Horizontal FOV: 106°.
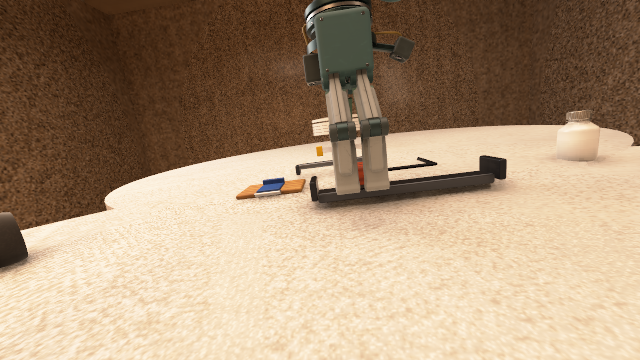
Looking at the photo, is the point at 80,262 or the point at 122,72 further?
the point at 122,72

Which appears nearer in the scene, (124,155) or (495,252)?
(495,252)

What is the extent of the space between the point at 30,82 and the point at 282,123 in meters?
3.446

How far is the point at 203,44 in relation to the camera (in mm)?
4568

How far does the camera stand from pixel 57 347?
16.1 centimetres

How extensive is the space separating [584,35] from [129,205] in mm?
5625

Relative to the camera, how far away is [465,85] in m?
4.584

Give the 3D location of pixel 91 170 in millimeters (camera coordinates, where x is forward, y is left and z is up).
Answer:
(3832, 3587, 149)

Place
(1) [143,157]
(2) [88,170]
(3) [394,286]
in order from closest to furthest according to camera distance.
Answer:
(3) [394,286]
(2) [88,170]
(1) [143,157]

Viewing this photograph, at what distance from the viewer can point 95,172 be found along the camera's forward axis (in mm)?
3892

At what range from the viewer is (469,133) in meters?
1.185

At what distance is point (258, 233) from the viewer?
0.308 metres

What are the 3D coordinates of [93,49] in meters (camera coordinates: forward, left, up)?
(4.118, 3.822, 2.202)

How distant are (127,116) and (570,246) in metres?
6.040

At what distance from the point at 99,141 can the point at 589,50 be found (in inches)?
299.48

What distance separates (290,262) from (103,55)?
19.686 feet

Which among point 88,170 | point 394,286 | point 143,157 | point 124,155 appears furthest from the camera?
point 143,157

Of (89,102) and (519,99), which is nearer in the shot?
(89,102)

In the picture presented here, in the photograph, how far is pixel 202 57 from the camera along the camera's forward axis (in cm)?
461.6

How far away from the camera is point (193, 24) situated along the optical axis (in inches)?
177.28

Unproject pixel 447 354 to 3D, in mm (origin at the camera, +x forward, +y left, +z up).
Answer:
(122, -64, -87)

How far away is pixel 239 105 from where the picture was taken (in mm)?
4778

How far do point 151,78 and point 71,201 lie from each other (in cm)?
260.0
